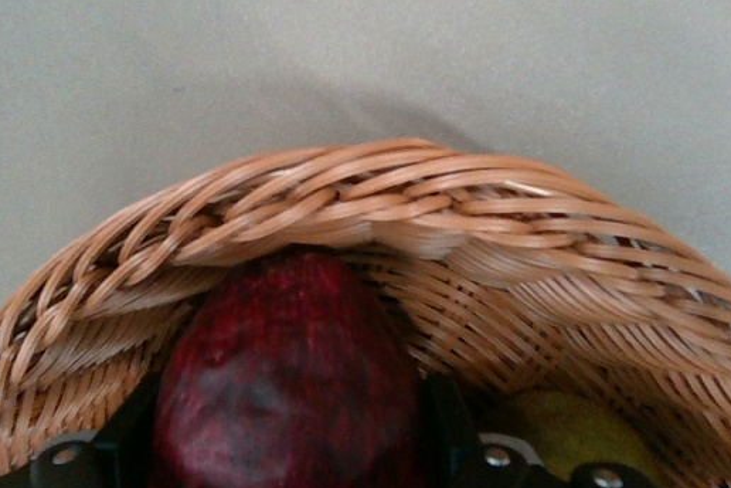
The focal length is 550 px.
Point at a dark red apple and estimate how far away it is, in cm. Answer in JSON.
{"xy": [289, 422], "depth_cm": 11.4}
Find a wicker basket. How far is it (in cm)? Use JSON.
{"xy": [522, 283], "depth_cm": 15.2}
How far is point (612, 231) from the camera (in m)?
0.118
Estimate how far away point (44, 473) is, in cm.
10.5
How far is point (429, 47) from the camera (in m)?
0.173
